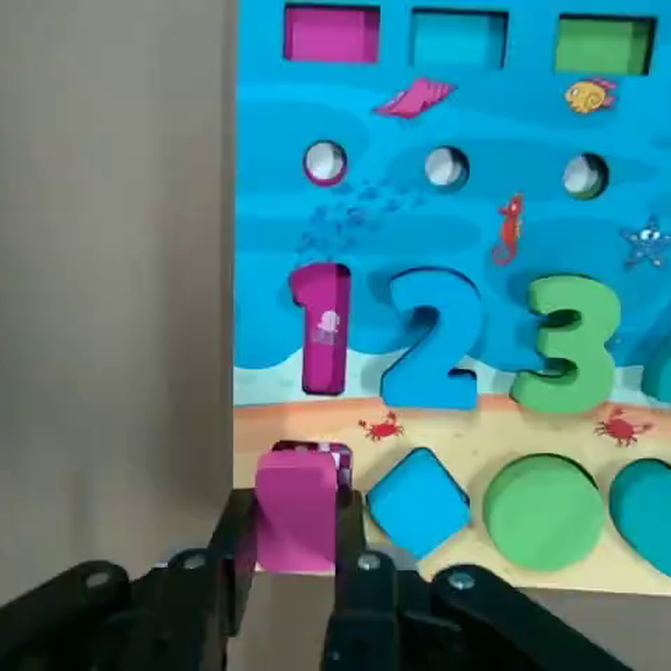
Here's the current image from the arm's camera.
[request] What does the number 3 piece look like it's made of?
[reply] It looks like painted wood.
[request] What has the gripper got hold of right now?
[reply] A pink rectangular block
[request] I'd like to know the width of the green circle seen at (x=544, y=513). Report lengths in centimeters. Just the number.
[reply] 4
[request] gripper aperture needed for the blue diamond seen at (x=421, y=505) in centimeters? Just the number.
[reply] 3
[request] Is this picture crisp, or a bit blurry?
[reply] Slightly soft, but clear enough
